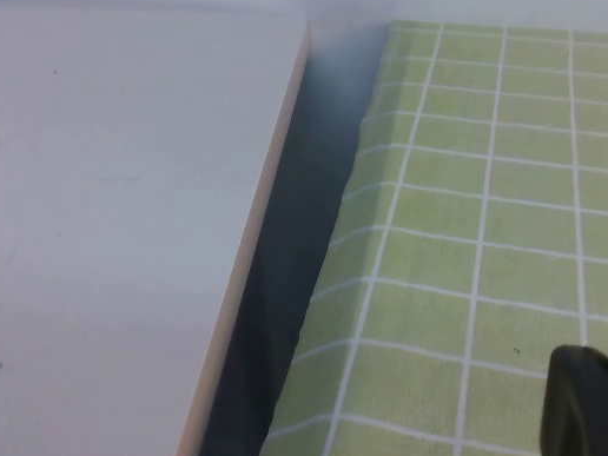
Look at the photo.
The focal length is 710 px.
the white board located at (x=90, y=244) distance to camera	0.390 m
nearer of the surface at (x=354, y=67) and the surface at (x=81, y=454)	the surface at (x=81, y=454)
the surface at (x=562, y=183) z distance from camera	0.397 m
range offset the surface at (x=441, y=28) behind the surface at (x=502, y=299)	0.231 m
